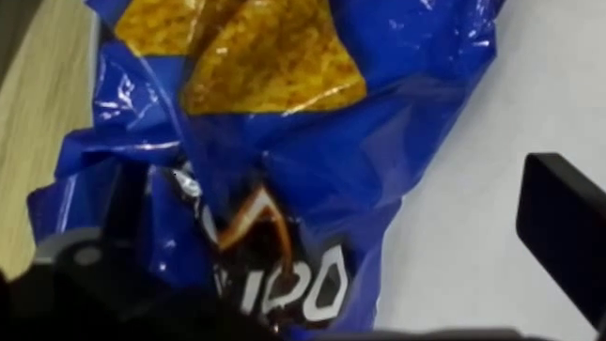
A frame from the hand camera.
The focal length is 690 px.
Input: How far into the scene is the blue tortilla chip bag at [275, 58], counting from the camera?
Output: It's roughly 6.2 in from the lens.
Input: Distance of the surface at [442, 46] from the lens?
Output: The surface at [442, 46] sits about 6.9 in away.
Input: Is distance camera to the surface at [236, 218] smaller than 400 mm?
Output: yes
